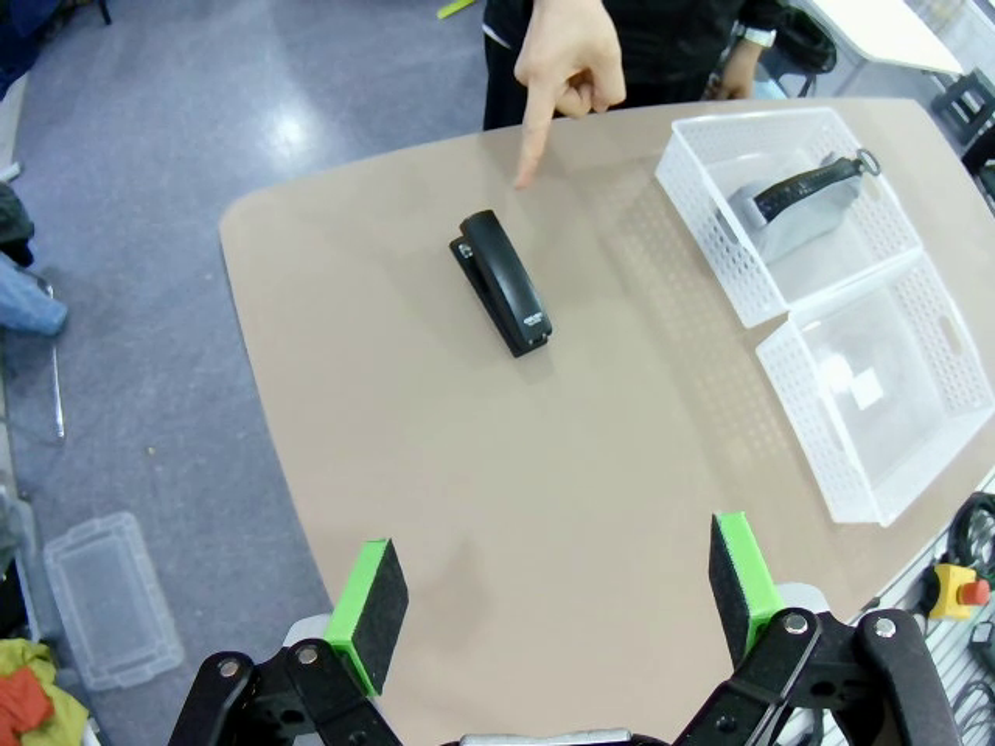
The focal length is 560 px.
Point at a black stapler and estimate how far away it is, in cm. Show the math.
Position in the image: (485, 255)
Opposite edges: (465, 219), (538, 345)
Span in the image = √((538 − 465)² + (345 − 219)²) = 146 px
Actual span ≈ 11.8 cm
Distance = focal length × actual span / span in the image = 560 × 11.8 / 146 = 45.3 cm
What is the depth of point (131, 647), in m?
1.050
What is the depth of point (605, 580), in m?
0.427
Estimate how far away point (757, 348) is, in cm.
51.1
